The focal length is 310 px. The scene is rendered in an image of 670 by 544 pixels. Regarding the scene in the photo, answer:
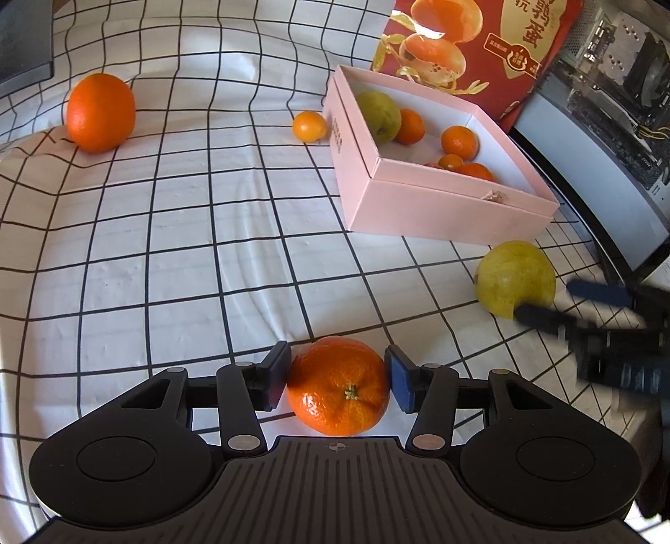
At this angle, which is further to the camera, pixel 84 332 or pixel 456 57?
pixel 456 57

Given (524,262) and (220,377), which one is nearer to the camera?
(220,377)

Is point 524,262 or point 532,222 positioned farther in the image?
point 532,222

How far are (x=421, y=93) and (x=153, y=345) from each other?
0.375 metres

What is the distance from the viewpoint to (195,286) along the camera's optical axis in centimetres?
17.9

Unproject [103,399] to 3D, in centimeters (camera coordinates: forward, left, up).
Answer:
(12.5, 12.5, -6.6)

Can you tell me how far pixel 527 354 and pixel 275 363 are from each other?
206 mm

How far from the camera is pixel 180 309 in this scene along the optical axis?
0.168 metres

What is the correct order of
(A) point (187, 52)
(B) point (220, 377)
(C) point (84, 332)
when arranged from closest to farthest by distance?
1. (B) point (220, 377)
2. (C) point (84, 332)
3. (A) point (187, 52)

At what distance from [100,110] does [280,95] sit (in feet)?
0.675

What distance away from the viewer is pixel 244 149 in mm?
266

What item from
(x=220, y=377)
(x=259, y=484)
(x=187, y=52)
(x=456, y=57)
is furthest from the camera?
(x=456, y=57)

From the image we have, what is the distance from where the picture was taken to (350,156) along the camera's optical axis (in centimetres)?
22.9

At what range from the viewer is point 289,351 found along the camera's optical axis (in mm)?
138

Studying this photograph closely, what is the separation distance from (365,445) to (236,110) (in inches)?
13.76

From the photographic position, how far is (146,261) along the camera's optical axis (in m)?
0.179

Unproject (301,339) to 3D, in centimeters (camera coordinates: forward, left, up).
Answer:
(17.8, 1.9, -3.6)

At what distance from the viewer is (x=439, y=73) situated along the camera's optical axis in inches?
12.56

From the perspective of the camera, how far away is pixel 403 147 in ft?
1.091

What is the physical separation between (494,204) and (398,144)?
0.155 metres

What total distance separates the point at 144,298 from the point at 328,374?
4.87 inches

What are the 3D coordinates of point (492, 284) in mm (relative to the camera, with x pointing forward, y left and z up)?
(208, -114, -5)

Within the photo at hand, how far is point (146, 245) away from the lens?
18.5 centimetres
